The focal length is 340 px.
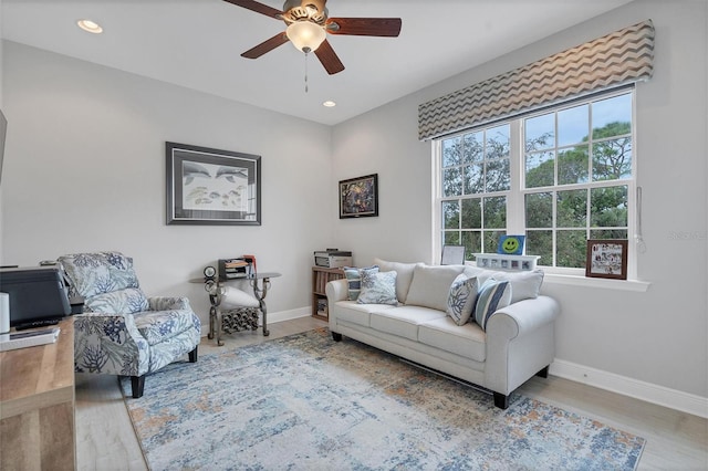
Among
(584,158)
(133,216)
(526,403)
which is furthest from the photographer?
(133,216)

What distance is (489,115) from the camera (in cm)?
318

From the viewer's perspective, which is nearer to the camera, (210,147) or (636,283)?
(636,283)

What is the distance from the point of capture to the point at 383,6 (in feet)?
7.98

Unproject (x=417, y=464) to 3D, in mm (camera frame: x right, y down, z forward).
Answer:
(325, 1173, 1734)

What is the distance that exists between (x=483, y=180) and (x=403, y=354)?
1886 mm

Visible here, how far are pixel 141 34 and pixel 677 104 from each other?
402 cm

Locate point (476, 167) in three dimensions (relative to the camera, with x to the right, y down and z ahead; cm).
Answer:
(127, -70, 351)

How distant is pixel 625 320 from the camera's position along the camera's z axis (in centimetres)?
249

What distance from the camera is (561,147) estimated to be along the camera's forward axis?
9.48 ft

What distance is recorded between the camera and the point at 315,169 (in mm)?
4977

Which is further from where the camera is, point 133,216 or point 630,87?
point 133,216

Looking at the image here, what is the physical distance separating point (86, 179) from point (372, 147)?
123 inches

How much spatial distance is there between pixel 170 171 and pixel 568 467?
409cm

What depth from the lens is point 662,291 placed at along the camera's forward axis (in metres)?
2.34

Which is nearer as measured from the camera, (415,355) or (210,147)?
(415,355)

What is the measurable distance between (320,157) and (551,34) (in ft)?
10.2

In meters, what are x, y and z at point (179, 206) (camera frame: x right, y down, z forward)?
(-1.93, -0.32, 3.76)

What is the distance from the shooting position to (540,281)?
2.71 metres

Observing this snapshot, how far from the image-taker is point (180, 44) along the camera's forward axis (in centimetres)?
291

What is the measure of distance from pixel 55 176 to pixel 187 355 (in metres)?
2.02

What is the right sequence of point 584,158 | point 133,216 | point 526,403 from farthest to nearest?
point 133,216
point 584,158
point 526,403

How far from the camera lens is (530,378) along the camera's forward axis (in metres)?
2.71
